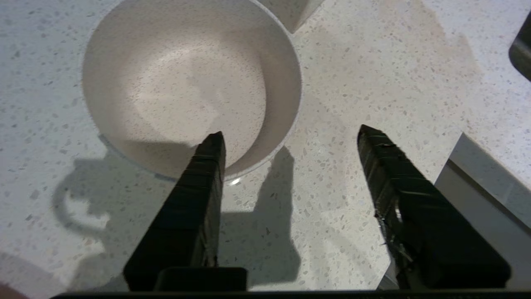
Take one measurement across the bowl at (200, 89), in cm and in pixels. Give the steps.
Real size ≈ 11.6 cm
Endpoints: (83, 89), (300, 89)
Size in the image = 300 - 83 = 217 px
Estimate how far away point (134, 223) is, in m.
0.173
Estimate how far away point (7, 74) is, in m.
0.177
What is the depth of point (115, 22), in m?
0.146
